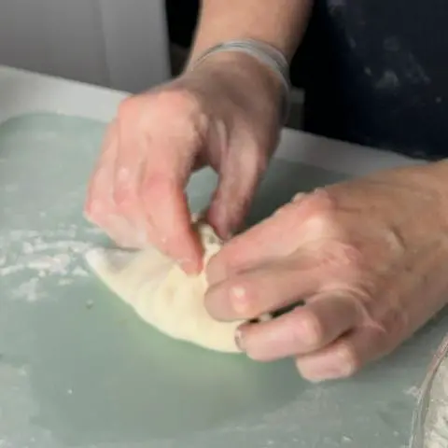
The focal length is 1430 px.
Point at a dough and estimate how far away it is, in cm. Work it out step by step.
Position in the image: (166, 292)
Edge pixels: (93, 249), (239, 350)
Apparent span = √((239 - 93)² + (350 - 249)²) = 178 px
Actual span ≈ 11.5 cm
Distance from the camera = focal length × actual span / apparent span = 1430 × 11.5 / 178 = 92.4 cm
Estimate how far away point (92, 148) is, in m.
1.07
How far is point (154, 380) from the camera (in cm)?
88.9
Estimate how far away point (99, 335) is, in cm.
91.8
